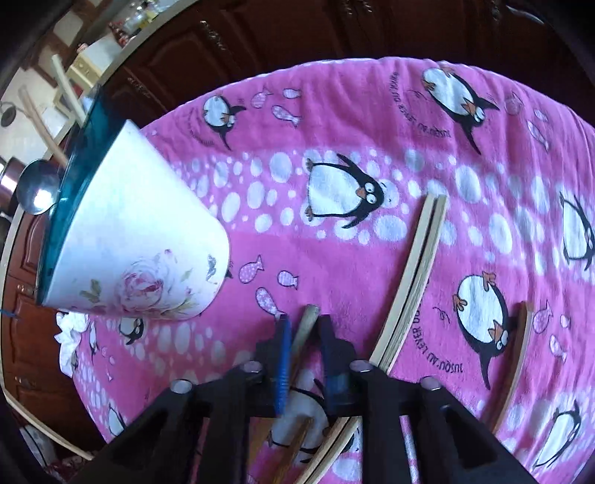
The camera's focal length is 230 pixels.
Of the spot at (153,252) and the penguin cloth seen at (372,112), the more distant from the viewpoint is the penguin cloth seen at (372,112).
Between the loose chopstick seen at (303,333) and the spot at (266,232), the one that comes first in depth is the loose chopstick seen at (303,333).
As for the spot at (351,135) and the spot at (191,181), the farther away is the spot at (191,181).
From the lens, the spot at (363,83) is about 11.4 cm away.
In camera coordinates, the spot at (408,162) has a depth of 12.5 cm.
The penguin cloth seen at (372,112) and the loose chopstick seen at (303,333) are 14.4 cm apart.
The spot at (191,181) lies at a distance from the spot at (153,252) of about 13.5 cm.
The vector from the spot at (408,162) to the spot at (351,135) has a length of 4.2 cm.
